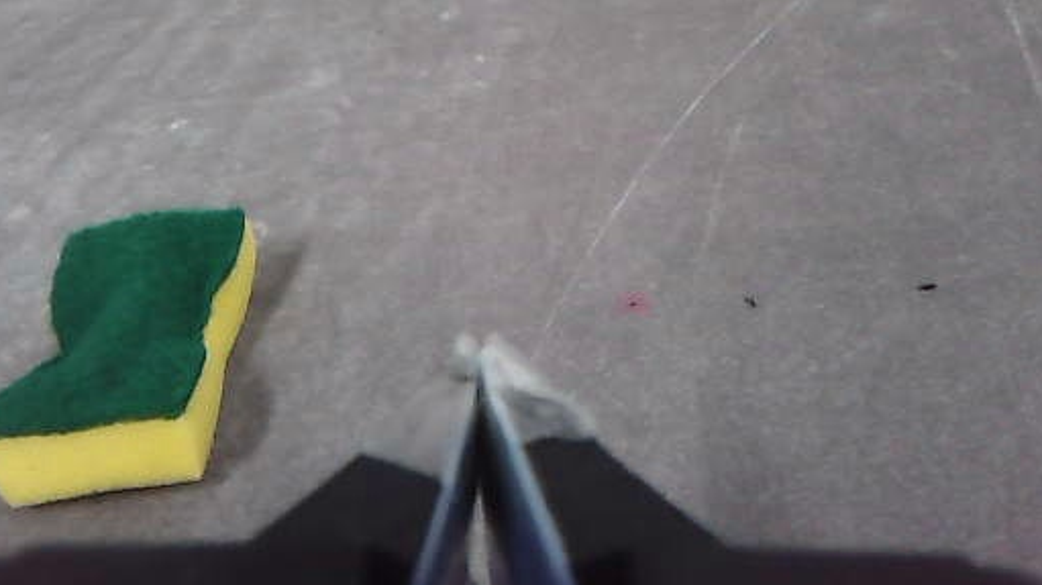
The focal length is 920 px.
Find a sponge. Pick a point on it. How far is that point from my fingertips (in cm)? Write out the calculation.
Where the fingertips would meet: pixel (480, 368), depth ≈ 13.4 cm
Sponge: pixel (119, 412), depth ≈ 25.2 cm
Ahead = object depth - fingertip depth = 25.2 - 13.4 = 11.8 cm
Right of the fingertips ≈ -9.9 cm
Down from the fingertips ≈ 3.5 cm
Total distance = sqrt(ahead^2 + right^2 + down^2) = sqrt(11.8^2 + (-9.9)^2 + 3.5^2) = 15.8 cm
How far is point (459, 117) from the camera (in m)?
0.427
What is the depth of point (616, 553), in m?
0.066
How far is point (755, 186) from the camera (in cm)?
34.3
